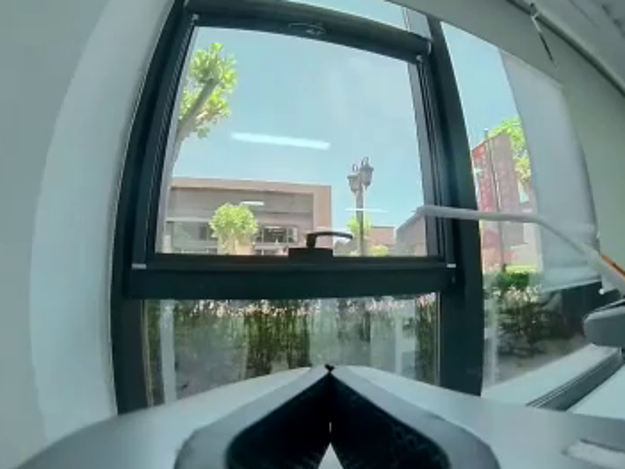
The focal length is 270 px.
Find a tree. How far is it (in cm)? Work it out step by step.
Location: (234, 225)
Endpoints: (214, 236), (253, 217)
Apparent size = √((253 - 214)² + (236 - 217)²) = 43 px
Actual size ≈ 11.3 cm
Distance from the camera = focal length × actual size / apparent size = 270 × 11.3 / 43 = 71.0 cm
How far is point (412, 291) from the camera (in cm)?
72.0
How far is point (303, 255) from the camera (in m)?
0.688
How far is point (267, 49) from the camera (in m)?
0.743
